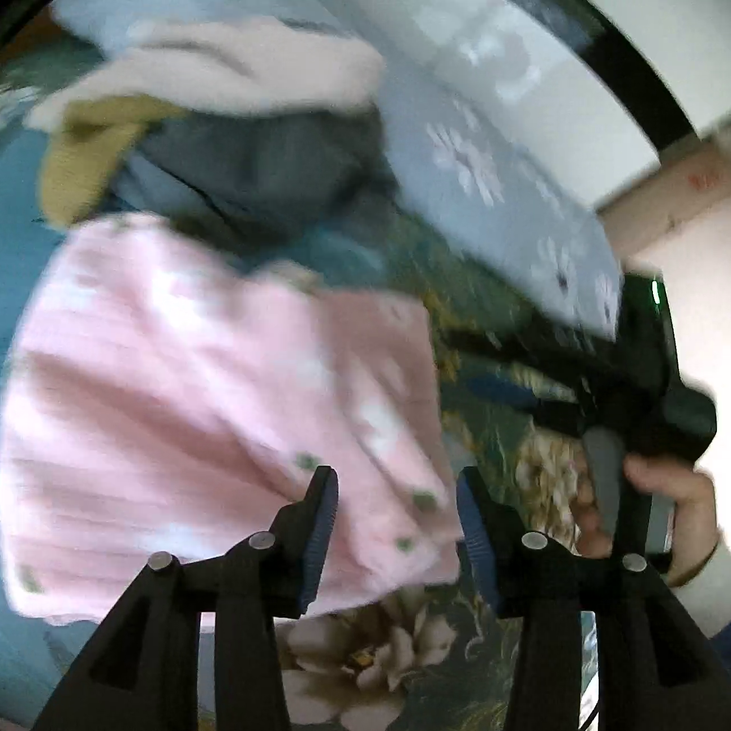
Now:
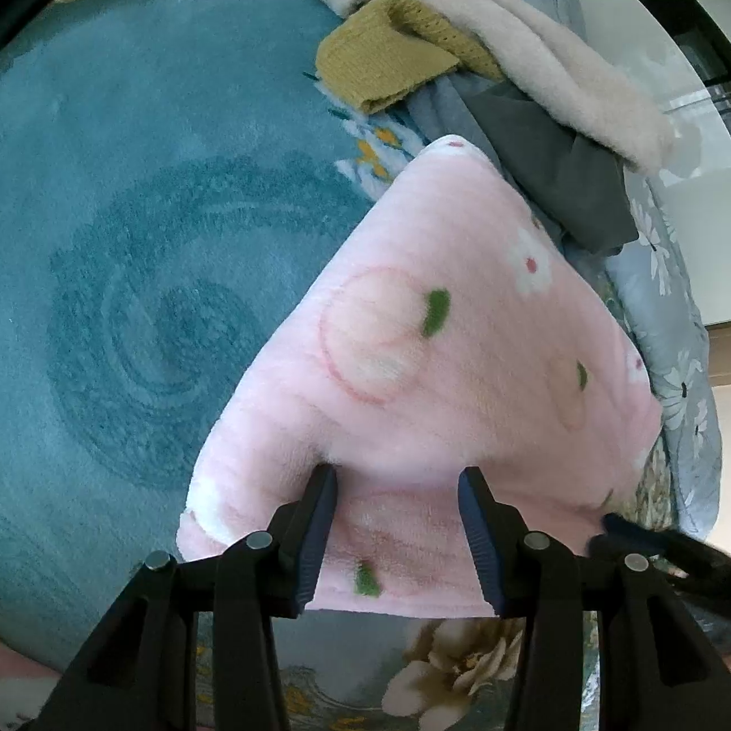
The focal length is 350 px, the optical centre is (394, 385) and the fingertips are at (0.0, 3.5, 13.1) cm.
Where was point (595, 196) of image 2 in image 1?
[285, 168]
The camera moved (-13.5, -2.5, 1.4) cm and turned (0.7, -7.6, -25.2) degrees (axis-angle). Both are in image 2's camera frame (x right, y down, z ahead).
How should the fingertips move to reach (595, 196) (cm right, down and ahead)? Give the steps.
Same point in image 1: (285, 168)
Lens distortion: too large to triangulate
Depth ≈ 22.2 cm
Right of the camera ≈ 16.6 cm
Down from the camera ≈ -15.7 cm
From the fingertips = (right, down, depth) - fingertips = (16.6, -15.7, 22.2) - (0.0, 3.5, 13.1) = (16.6, -19.2, 9.1) cm
Between the fingers? no
